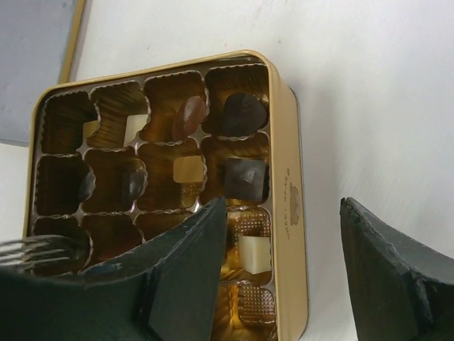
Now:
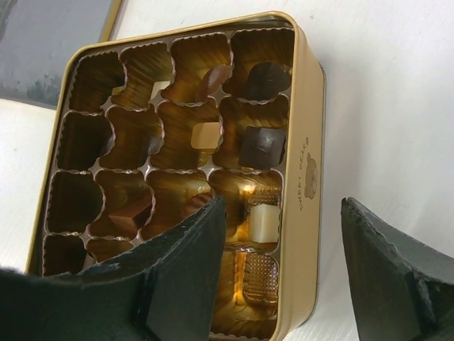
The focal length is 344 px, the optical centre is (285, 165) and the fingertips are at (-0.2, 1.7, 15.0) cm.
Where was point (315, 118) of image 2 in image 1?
[294, 148]
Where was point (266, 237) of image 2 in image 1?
[259, 268]
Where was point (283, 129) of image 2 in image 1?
[262, 158]
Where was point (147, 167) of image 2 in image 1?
[135, 211]
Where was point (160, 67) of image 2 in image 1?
[131, 101]
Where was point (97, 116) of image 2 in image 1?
[72, 157]
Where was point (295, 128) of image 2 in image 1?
[276, 161]
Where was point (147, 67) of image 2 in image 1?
[118, 102]
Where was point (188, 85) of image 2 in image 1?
[163, 118]
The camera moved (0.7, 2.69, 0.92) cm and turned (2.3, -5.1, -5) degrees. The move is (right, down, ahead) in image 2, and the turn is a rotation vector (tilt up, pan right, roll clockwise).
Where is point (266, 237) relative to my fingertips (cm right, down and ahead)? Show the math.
Same point in image 1: (259, 268)
Lens distortion: small
With the camera's turn undone = (259, 268) rotated by (-2.3, 5.1, 5) degrees = (280, 281)
Disparity in y = 281 - 237 = 44 px
Pixels from centre = 281 - 165 = 116 px
Depth = (focal length · move down - pixels from centre · move ahead) / disparity = (344 · 2.69 - 116 · 0.92) / 44 = (925.36 - 106.72) / 44 = 818.64 / 44 = 18.6 cm
Right of the camera = (x - centre x) · depth / focal length = (266 - 285) · 18.6 / 344 = -1.0 cm
Down from the camera = (y - centre y) · depth / focal length = (237 - 165) · 18.6 / 344 = 3.9 cm
From the fingertips = (right, down, depth) - fingertips = (-1.0, 3.9, 18.6) - (-0.2, 1.7, 15.0) = (-0.8, 2.2, 3.6) cm
Between the fingers? no
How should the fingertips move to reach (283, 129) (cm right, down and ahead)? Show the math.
Same point in image 1: (262, 158)
Lens distortion: small
With the camera's turn undone = (262, 158) rotated by (-2.3, 5.1, 5) degrees = (293, 171)
Disparity in y = 171 - 129 = 42 px
Pixels from centre = 171 - 165 = 6 px
Depth = (focal length · move down - pixels from centre · move ahead) / disparity = (344 · 2.69 - 6 · 0.92) / 42 = (925.36 - 5.52) / 42 = 919.84 / 42 = 21.9 cm
Right of the camera = (x - centre x) · depth / focal length = (283 - 285) · 21.9 / 344 = -0.1 cm
Down from the camera = (y - centre y) · depth / focal length = (129 - 165) · 21.9 / 344 = -2.3 cm
From the fingertips = (right, down, depth) - fingertips = (-0.1, -2.3, 21.9) - (-0.2, 1.7, 15.0) = (0.1, -4.0, 6.9) cm
Between the fingers? no
